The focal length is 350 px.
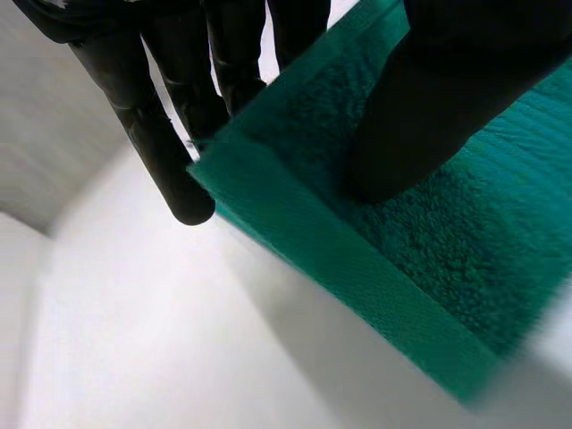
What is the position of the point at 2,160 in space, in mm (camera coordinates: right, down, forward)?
(-475, -95, 581)

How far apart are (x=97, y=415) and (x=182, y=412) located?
0.292ft

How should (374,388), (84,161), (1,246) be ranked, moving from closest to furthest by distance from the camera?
(374,388) < (1,246) < (84,161)

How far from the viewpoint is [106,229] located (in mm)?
481

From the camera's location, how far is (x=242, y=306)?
243mm

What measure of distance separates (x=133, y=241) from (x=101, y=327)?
4.07 inches

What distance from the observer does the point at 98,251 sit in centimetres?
45.0

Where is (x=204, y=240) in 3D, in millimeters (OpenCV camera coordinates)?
(-74, 21, 315)

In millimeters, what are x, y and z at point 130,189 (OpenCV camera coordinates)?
(-233, -41, 520)

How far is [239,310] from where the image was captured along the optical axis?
0.803 feet

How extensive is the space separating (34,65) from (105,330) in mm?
474

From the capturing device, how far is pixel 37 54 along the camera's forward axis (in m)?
0.55

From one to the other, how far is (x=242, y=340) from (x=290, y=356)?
0.04m

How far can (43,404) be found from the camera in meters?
0.31

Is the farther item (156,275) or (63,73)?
(63,73)

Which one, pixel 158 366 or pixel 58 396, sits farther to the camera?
pixel 58 396

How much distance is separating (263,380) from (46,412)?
22.9cm

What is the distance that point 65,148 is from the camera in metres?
0.62

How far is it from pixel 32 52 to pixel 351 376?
65.8cm

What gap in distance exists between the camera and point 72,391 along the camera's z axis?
29.9 centimetres

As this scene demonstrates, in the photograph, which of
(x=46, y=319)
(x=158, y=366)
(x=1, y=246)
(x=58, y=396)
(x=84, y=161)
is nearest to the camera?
(x=158, y=366)

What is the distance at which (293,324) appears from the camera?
0.715 ft

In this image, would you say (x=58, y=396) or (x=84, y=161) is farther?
(x=84, y=161)
